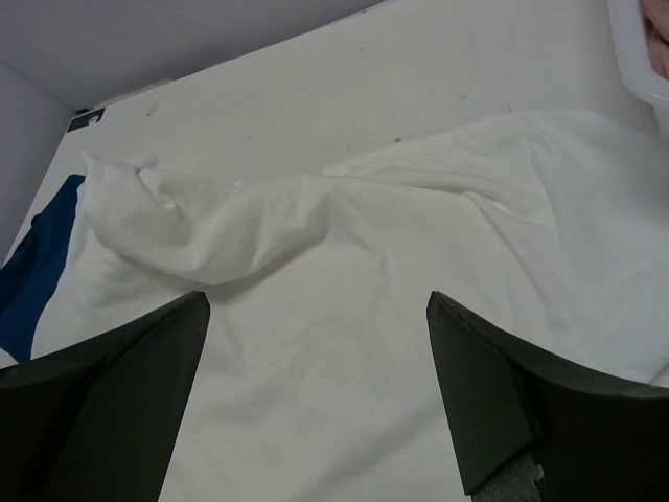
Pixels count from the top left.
(1) The spot at (180, 91) is how far from the camera? Report lengths in centimetres.
Solution: 65.4 cm.
(2) The spot at (546, 70) is how far from the camera? Report lengths in centimetres.
Solution: 36.5 cm.
(3) The spot at (623, 139) is how far from the camera? Report lengths in centimetres.
Solution: 30.9 cm.
(4) The spot at (549, 283) is how far from the camera? Report lengths in centimetres.
Solution: 29.1 cm.
(5) The spot at (239, 421) is how far from the camera? Report lengths in centimetres.
Solution: 35.7 cm.
